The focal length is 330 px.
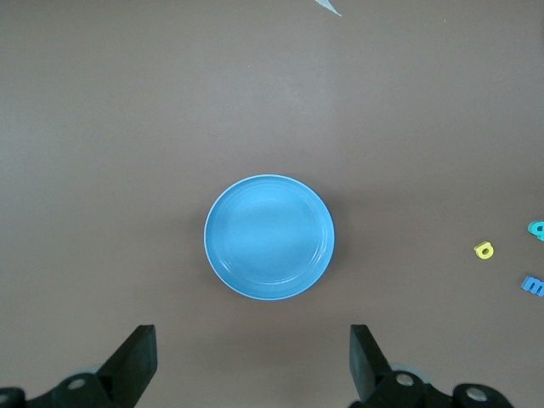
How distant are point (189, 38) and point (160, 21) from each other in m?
0.048

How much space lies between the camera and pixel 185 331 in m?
0.551

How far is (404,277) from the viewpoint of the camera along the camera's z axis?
20.97 inches

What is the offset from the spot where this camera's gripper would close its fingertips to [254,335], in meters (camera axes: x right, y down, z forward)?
(-0.023, 0.152, 0.388)

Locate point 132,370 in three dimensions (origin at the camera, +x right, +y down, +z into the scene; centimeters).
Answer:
(-5.5, 6.2, 12.5)

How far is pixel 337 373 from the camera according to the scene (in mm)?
563

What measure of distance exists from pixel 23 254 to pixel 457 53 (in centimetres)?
73.8

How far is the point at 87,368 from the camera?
0.563 metres

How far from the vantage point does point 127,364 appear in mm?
121

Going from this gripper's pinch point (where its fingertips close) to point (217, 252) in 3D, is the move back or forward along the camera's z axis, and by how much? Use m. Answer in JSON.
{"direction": "forward", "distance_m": 0.346}

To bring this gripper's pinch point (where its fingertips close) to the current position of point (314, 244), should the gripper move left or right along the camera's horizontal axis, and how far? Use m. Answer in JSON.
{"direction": "right", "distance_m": 0.072}

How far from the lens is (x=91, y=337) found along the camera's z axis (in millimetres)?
554

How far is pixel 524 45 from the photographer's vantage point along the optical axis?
47.0 centimetres

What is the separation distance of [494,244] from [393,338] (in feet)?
0.735

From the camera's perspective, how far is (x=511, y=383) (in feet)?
1.857

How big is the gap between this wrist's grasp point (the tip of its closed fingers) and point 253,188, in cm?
34.8

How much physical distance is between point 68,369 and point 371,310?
0.528m

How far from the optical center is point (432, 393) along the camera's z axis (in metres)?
0.103

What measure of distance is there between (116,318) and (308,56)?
1.692 feet

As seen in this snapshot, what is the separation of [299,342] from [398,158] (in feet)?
1.113

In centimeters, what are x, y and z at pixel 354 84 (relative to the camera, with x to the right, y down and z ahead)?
(11.7, -18.0, 48.1)

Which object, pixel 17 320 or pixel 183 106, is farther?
pixel 17 320

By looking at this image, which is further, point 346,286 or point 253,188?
point 346,286

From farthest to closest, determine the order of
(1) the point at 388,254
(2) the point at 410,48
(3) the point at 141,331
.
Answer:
(1) the point at 388,254, (2) the point at 410,48, (3) the point at 141,331

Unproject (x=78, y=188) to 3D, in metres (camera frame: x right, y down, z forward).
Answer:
(-0.305, -0.030, 0.509)

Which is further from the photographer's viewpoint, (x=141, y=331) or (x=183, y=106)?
(x=183, y=106)

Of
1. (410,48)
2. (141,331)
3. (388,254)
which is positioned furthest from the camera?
(388,254)
